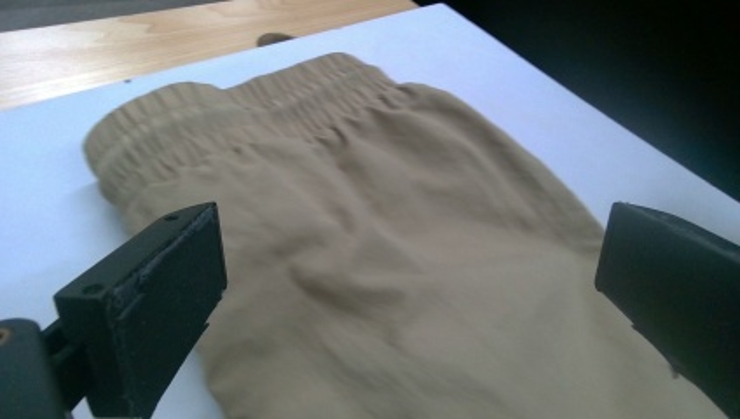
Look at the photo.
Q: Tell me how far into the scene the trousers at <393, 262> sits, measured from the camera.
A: Around 17.6 cm.
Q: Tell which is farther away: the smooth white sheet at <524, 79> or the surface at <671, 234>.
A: Probably the smooth white sheet at <524, 79>.
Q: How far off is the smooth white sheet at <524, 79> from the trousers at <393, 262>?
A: Just about 33.9 cm.
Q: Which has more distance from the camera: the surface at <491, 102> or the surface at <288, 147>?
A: The surface at <491, 102> lies farther out.
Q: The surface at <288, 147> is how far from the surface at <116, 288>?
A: Somewhere around 13.7 cm.
